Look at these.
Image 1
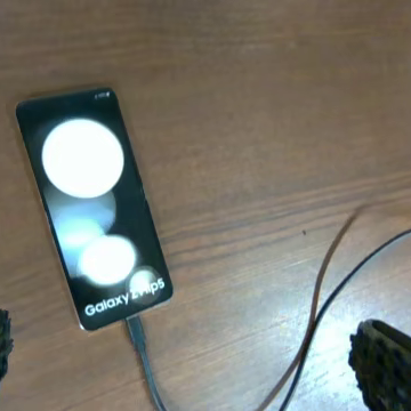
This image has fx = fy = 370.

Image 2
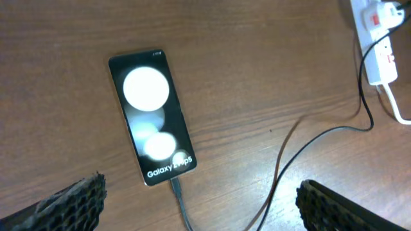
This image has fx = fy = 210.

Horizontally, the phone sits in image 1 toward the left.
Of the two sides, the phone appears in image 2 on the left.
